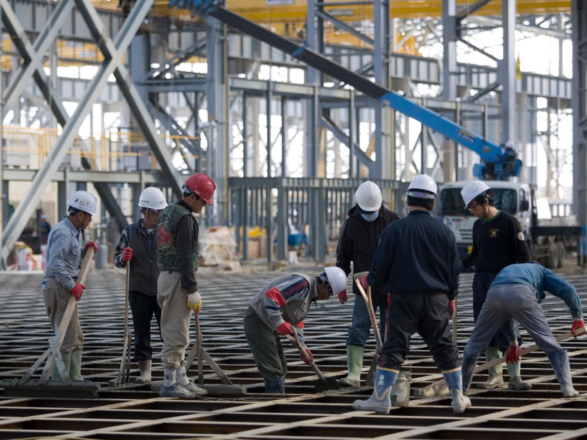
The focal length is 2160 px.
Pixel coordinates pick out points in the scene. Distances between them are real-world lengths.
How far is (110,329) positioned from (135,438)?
13.8 m

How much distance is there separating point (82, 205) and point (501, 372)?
3.70 metres

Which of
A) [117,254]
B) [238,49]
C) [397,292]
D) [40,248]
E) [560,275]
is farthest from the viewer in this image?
[238,49]

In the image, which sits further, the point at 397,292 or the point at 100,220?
the point at 100,220

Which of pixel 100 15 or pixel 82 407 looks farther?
pixel 100 15

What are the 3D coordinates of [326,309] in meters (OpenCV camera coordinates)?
(0.51, 1.37, 33.25)

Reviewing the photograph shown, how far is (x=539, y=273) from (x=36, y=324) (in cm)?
1379

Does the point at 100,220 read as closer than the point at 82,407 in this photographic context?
No

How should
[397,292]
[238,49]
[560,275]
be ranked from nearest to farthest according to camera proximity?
[397,292] → [560,275] → [238,49]

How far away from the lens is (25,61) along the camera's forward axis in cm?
5166

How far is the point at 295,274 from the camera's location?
15742mm

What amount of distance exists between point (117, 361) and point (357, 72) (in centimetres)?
4891

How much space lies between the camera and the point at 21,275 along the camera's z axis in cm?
4750

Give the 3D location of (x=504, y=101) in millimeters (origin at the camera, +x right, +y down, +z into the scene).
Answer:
(7152, -4005, 73277)

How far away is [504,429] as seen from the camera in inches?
540

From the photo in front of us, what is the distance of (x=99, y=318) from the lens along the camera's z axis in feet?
99.1

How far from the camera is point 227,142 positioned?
60260 mm

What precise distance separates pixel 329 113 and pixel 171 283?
5700 centimetres

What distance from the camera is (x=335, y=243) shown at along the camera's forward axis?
244ft

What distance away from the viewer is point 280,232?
60.1m

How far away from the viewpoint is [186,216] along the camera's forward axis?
1605cm

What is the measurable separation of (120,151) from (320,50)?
935cm

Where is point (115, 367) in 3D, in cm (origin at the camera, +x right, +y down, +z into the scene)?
(-170, 141, 2062)
